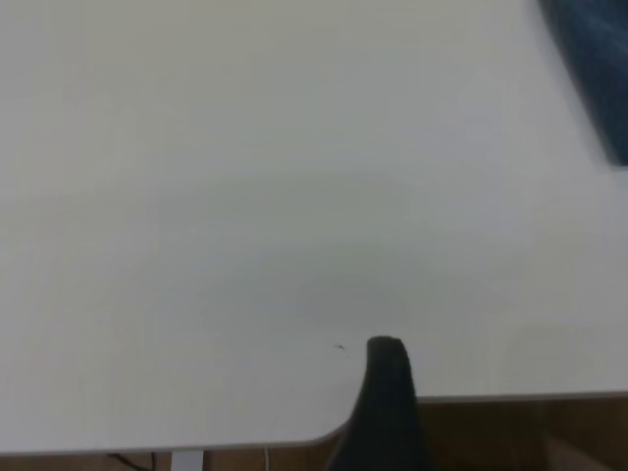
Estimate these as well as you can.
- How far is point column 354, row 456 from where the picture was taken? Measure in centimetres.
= 8.4
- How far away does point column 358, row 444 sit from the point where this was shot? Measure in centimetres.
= 8.6
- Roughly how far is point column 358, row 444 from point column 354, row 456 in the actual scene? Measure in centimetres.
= 0.3
